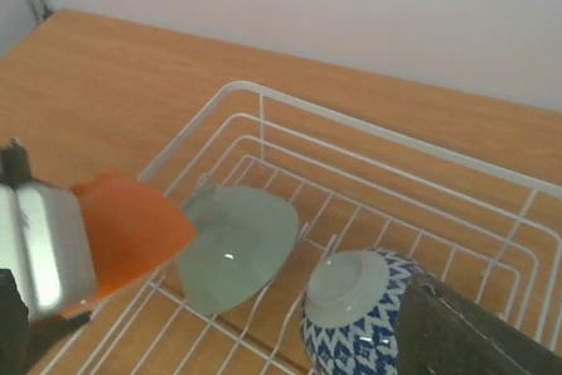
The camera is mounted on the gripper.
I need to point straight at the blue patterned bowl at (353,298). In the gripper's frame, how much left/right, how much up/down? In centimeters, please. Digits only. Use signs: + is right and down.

[9.6, 17.9]

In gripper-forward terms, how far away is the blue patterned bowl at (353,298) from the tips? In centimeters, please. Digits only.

17.8

